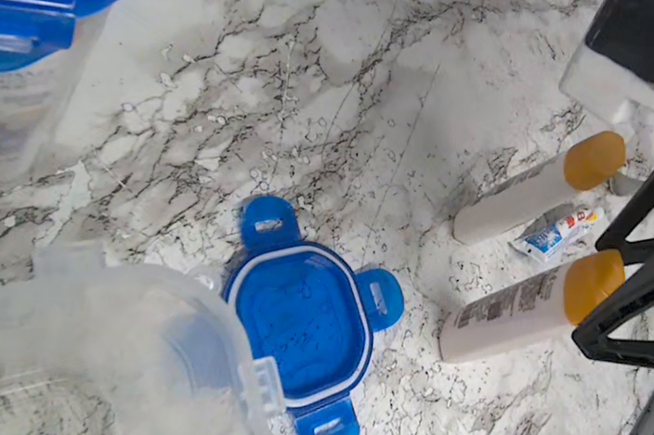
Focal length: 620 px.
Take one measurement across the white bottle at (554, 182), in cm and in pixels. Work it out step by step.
True span ≈ 11.9 cm
Endpoints: (457, 238), (624, 144)
Apparent span = √((624 − 457)² + (238 − 144)²) = 192 px
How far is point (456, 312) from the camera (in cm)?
37.5
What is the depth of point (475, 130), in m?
0.457
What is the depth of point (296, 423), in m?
0.306
